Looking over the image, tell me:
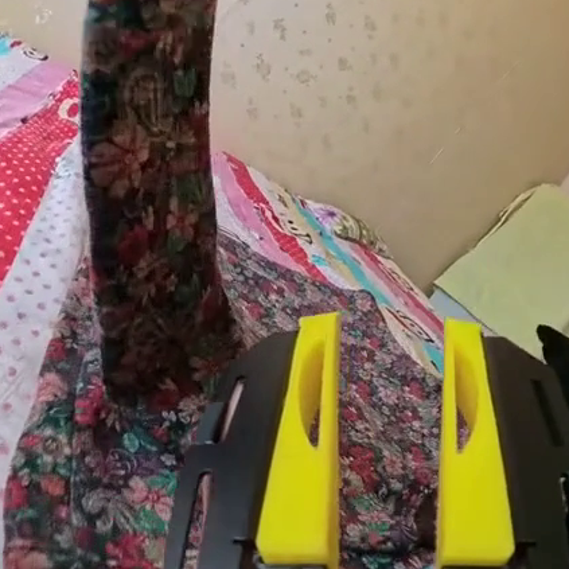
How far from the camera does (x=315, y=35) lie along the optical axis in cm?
156.3

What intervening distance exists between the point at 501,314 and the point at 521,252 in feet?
1.741

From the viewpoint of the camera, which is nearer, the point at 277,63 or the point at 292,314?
the point at 292,314

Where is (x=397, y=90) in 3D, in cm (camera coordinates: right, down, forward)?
(53.8, -104.4, 184.1)

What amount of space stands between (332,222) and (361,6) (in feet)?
3.477

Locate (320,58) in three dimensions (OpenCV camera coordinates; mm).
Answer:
(110, -1053, 1636)

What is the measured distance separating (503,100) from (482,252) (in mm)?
1166

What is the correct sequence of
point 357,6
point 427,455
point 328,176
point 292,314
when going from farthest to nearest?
point 328,176
point 357,6
point 292,314
point 427,455

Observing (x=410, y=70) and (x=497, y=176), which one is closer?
(x=410, y=70)

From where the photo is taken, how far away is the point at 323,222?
182.4 cm

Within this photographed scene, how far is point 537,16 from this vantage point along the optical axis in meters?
1.738

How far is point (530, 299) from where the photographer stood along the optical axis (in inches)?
90.51

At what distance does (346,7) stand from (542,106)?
1.703 metres

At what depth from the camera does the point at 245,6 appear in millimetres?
1405

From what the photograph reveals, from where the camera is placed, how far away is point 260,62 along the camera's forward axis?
1570 mm

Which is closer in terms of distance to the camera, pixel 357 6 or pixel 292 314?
pixel 292 314

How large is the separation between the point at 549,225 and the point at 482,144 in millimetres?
873

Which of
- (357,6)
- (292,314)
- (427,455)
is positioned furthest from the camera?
(357,6)

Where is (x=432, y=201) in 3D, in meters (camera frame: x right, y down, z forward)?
(0.948, -0.571, 2.362)

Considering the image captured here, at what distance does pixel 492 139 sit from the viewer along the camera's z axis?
2.225 metres

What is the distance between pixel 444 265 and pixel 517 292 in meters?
0.608

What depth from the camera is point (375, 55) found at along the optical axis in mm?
1699

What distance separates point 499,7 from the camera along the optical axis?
1665 millimetres
